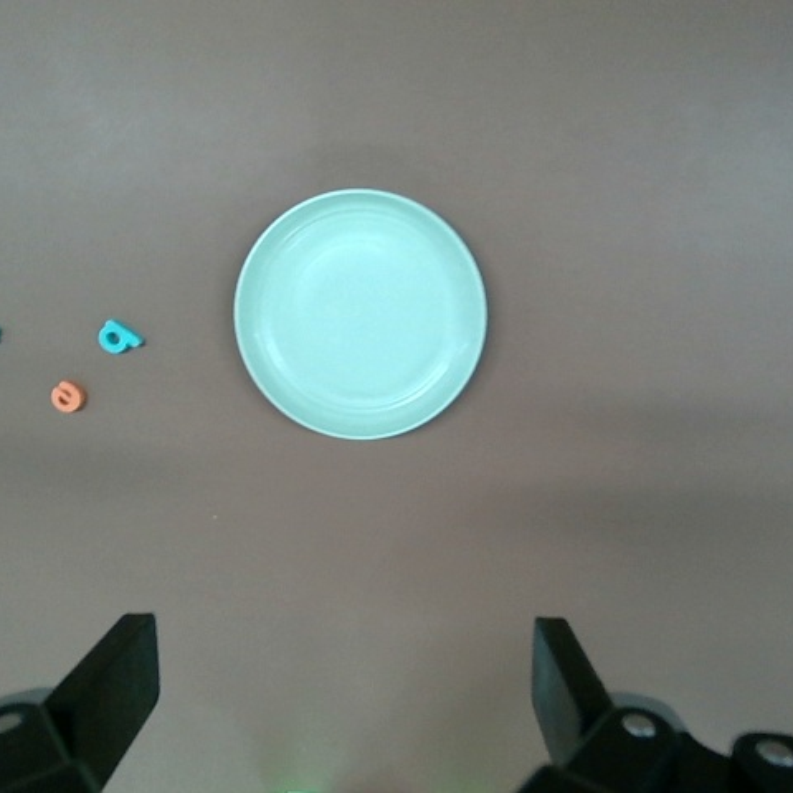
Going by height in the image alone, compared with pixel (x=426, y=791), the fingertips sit higher.
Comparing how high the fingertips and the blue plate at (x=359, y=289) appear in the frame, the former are lower.
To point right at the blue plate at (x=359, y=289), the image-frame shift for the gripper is up.
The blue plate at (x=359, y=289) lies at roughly 522 mm from the camera.
